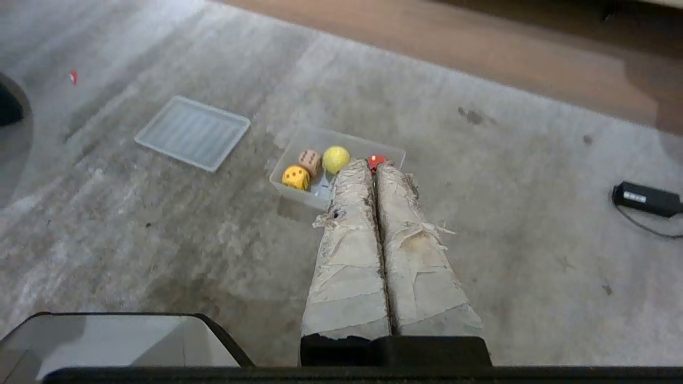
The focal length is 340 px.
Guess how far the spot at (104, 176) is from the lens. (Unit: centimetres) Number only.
87.5

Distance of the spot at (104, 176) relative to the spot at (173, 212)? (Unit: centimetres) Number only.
23.8

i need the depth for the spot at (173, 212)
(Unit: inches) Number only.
31.9

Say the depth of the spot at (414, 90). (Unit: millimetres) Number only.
969

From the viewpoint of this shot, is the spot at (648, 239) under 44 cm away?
no

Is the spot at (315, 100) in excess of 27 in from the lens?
yes

